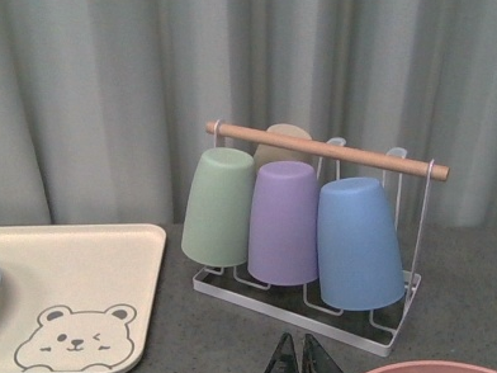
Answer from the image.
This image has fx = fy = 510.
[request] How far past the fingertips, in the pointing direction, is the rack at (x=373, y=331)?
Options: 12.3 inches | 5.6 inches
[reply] 12.3 inches
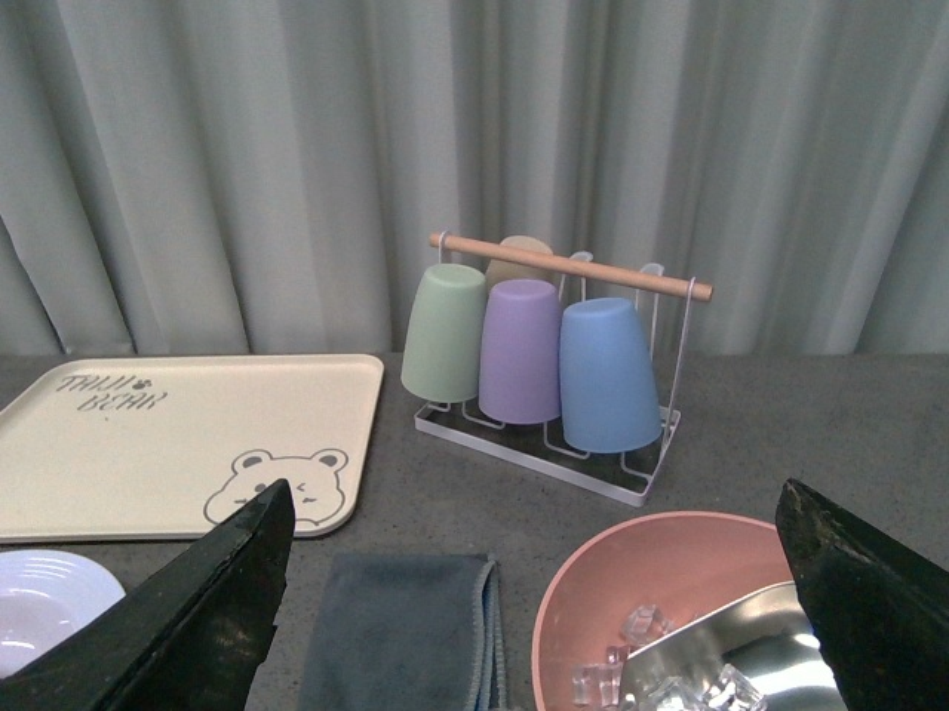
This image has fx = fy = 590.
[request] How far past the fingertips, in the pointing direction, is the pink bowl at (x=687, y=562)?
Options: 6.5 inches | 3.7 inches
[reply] 6.5 inches
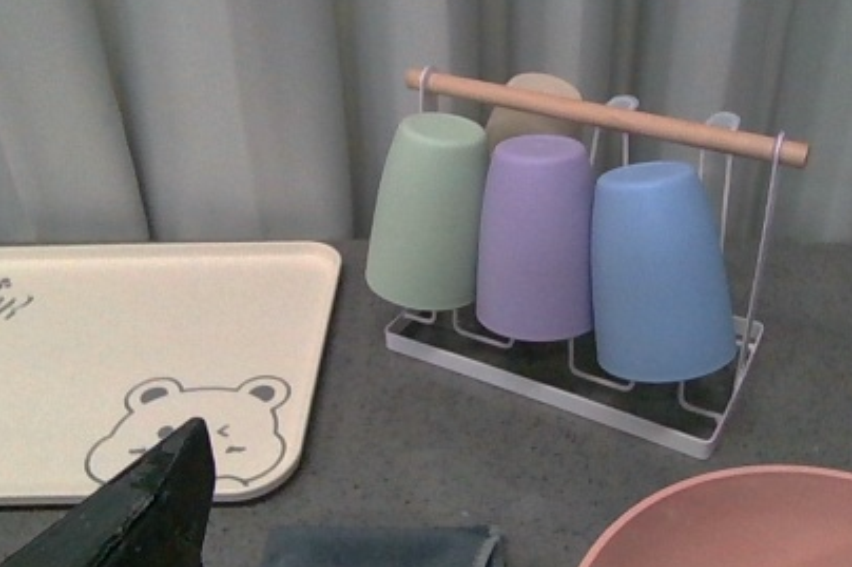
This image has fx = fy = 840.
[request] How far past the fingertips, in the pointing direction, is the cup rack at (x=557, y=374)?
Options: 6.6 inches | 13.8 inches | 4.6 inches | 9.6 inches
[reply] 13.8 inches
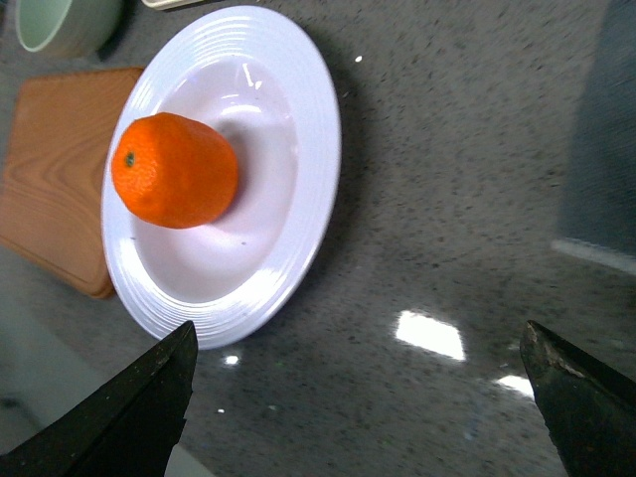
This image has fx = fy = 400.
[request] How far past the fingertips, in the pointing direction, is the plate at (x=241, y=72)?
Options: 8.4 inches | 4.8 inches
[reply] 8.4 inches
